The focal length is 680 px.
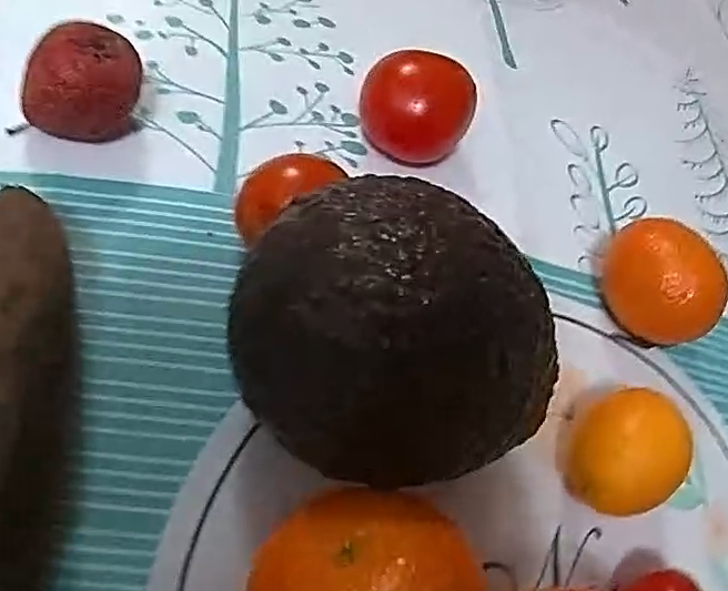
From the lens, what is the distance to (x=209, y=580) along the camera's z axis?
0.128m

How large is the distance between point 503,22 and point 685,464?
0.594ft

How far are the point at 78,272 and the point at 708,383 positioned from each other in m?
0.190

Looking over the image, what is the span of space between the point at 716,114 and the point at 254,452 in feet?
0.894

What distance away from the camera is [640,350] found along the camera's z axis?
0.198 m

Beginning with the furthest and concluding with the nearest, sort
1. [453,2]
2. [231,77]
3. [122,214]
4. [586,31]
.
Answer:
[586,31] → [453,2] → [231,77] → [122,214]

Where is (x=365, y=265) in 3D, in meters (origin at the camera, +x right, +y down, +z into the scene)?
(0.000, -0.005, 0.111)

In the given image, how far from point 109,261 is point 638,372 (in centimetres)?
15.1

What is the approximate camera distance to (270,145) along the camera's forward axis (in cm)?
18.5

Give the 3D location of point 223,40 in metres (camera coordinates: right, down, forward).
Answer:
(-0.041, -0.081, 0.199)

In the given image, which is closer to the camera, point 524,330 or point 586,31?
point 524,330

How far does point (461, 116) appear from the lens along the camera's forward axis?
0.186 m

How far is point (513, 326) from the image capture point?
11.9 centimetres

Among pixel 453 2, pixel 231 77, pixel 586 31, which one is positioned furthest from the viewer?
pixel 586 31

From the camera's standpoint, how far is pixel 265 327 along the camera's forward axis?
4.46 inches

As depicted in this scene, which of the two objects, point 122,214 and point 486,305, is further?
point 122,214

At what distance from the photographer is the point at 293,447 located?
12.0cm

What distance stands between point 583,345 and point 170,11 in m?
0.161

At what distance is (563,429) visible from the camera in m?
0.174

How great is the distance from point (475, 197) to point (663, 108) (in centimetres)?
13.1

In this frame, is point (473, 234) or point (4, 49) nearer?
point (473, 234)

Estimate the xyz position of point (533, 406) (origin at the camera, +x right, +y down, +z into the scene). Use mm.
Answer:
(33, 20, 128)

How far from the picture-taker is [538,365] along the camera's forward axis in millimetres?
125
